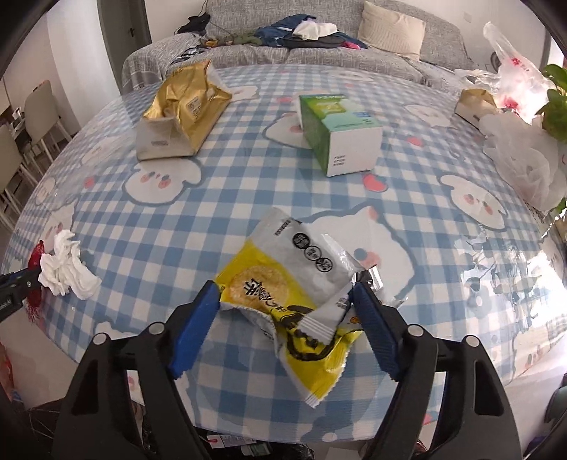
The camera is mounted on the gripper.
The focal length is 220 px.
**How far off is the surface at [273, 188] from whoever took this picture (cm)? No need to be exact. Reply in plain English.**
The photo places the surface at [273, 188] at a depth of 17 cm.

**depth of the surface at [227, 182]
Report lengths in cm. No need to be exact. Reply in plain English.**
Relative to the camera, the surface at [227, 182] sits at a depth of 18 cm.

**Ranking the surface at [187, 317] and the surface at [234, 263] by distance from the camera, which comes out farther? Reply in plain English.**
Of the surface at [187, 317] and the surface at [234, 263], the more distant from the viewpoint is the surface at [234, 263].

